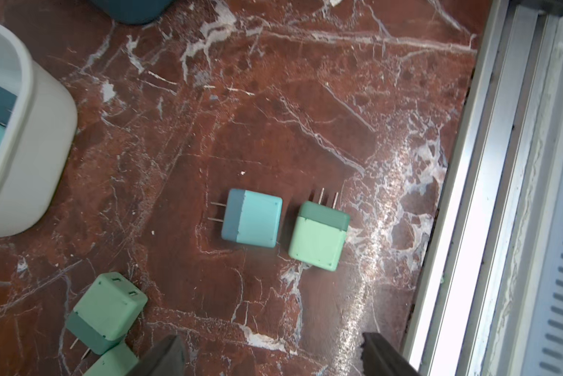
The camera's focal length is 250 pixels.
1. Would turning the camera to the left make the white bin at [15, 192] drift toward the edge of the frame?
No.
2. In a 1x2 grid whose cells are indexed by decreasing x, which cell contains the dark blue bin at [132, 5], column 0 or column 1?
Column 1.
